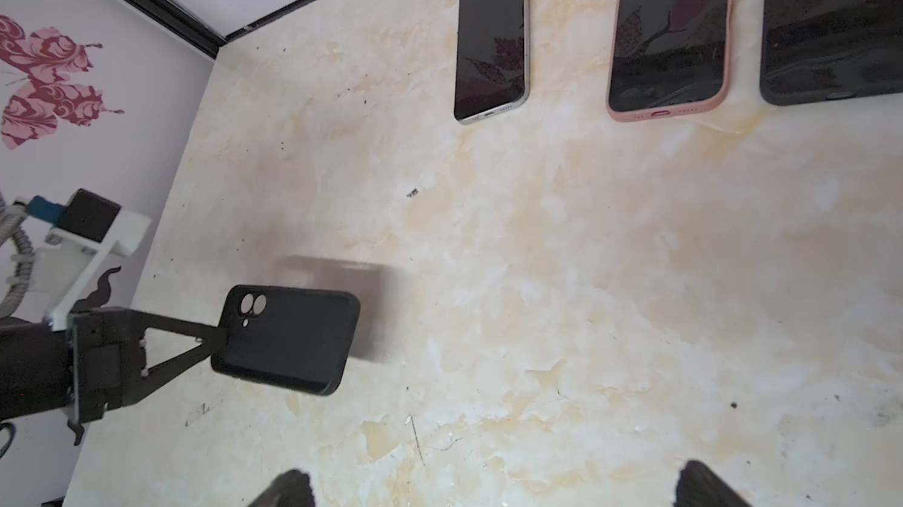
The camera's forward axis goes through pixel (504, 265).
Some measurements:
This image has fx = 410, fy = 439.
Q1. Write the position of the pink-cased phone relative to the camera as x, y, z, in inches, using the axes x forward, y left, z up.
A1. (9.9, -5.0, 3.4)

